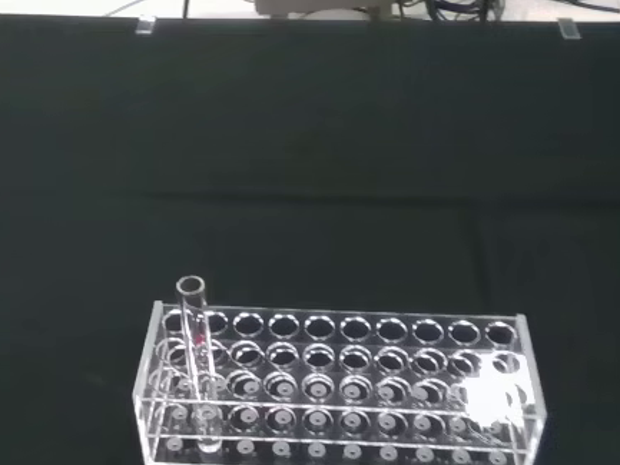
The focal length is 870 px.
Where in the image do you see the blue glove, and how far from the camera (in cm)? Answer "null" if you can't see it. null
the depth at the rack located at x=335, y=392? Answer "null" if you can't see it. From the lens, the rack located at x=335, y=392 is about 57.5 centimetres away.
